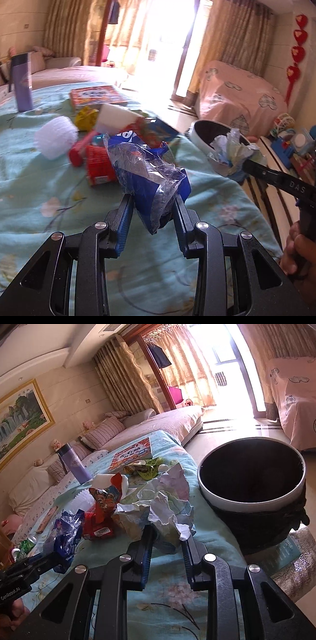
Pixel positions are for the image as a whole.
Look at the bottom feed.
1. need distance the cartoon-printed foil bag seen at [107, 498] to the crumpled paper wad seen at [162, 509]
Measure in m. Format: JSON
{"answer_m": 0.149}
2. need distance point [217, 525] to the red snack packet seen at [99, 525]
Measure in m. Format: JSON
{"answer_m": 0.206}
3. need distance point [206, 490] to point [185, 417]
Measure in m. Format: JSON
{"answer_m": 1.601}
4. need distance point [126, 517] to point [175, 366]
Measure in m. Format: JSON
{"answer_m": 3.979}
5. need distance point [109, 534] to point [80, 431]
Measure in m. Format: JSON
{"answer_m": 2.699}
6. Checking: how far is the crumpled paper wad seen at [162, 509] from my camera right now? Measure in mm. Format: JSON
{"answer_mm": 112}
